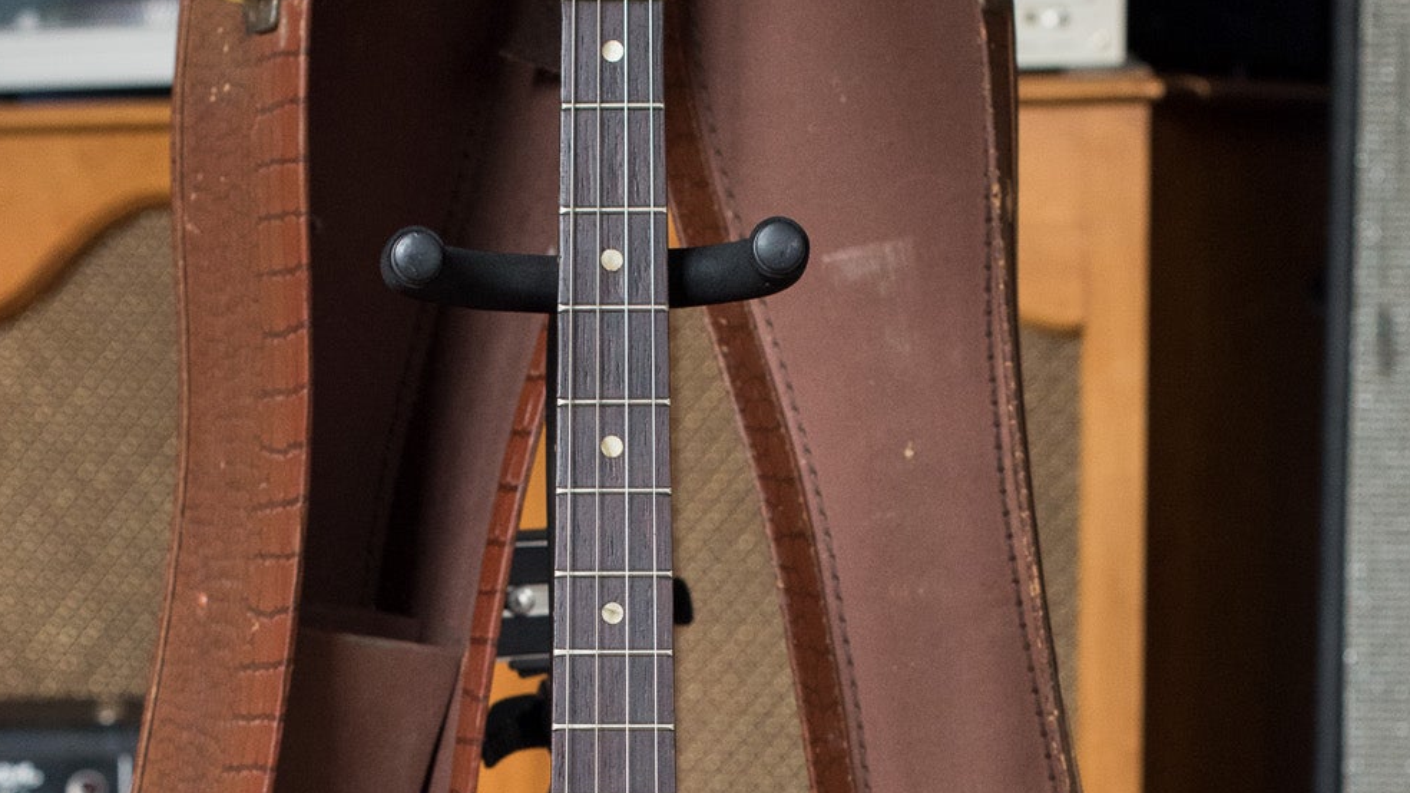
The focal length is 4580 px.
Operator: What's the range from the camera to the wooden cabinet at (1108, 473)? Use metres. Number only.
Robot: 2.35
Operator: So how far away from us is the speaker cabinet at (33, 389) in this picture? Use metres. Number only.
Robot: 2.63
